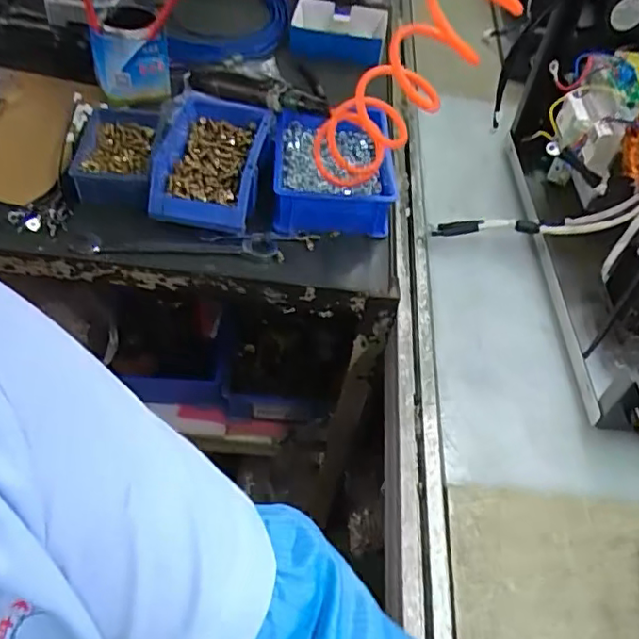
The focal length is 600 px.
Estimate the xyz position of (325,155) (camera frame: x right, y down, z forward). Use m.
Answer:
(0.008, -0.226, 0.823)

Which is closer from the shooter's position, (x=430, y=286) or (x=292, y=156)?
(x=430, y=286)

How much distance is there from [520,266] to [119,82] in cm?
61.9

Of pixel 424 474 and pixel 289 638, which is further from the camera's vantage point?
pixel 424 474

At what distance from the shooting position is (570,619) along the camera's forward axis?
491 mm

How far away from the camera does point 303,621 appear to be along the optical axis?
0.287 metres

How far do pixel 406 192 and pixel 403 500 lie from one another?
1.509ft

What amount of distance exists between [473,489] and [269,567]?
32.8cm

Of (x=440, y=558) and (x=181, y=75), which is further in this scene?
(x=181, y=75)

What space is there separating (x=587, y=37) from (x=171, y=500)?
2.575ft

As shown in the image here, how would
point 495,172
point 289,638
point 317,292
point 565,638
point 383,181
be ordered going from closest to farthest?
point 289,638 < point 565,638 < point 317,292 < point 383,181 < point 495,172

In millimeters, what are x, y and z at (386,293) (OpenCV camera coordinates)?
(77, -30, 685)

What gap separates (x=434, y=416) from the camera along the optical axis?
1.995ft

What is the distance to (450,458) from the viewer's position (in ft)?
1.898

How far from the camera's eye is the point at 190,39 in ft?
3.442

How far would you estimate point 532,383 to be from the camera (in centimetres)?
63.7

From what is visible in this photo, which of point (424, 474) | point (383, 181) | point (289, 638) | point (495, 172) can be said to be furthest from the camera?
point (495, 172)

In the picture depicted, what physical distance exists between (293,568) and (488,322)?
461 mm

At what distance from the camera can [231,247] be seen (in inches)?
28.03

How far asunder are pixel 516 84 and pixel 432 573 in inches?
28.65

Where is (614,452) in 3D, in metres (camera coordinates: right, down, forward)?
(0.295, 0.133, 0.597)

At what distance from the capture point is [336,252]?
2.385 feet

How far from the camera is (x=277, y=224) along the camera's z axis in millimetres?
734
